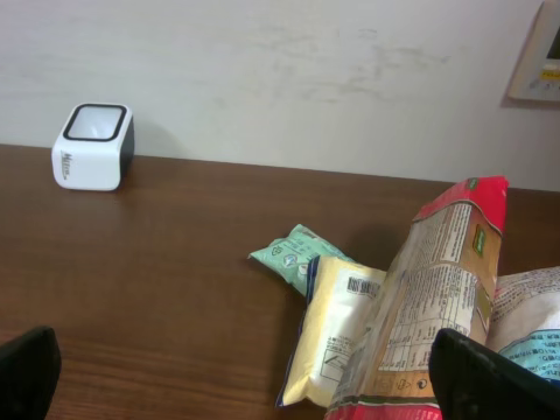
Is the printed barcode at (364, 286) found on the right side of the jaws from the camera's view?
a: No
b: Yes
b
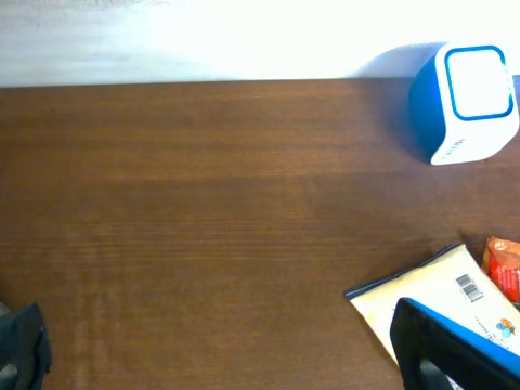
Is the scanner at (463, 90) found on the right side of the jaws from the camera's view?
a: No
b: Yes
b
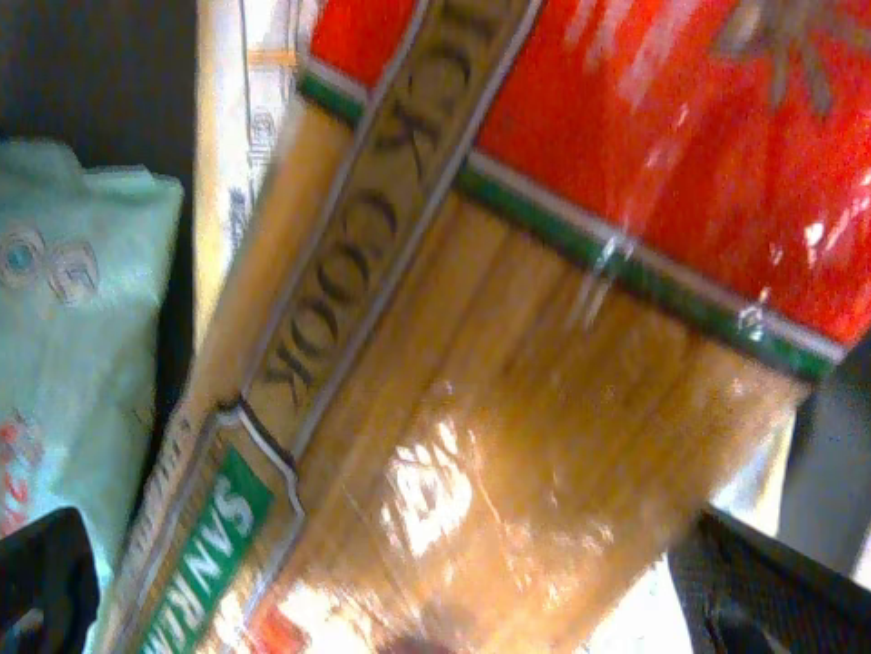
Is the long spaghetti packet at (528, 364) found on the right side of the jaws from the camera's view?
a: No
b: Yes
b
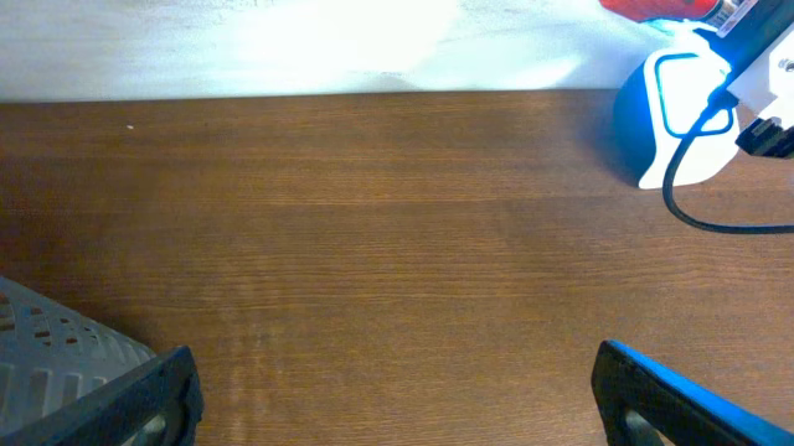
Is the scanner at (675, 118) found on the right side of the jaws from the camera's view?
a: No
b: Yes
b
